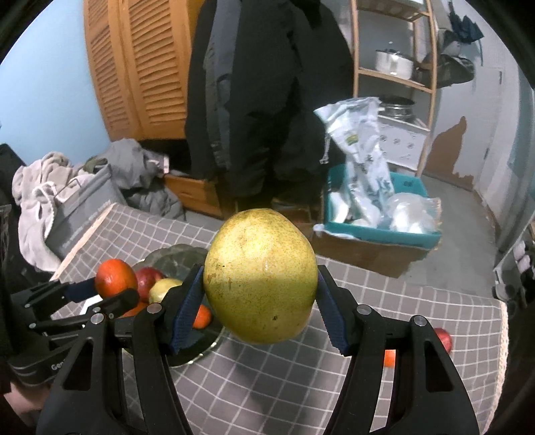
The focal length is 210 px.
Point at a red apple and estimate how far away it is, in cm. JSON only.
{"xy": [147, 277], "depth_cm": 32.5}
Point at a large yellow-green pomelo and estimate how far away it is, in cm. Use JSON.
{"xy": [260, 268], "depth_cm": 9.1}
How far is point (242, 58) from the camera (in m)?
0.409
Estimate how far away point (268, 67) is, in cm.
41.5
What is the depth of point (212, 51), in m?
0.429
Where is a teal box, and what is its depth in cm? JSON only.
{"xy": [404, 183], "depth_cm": 59.0}
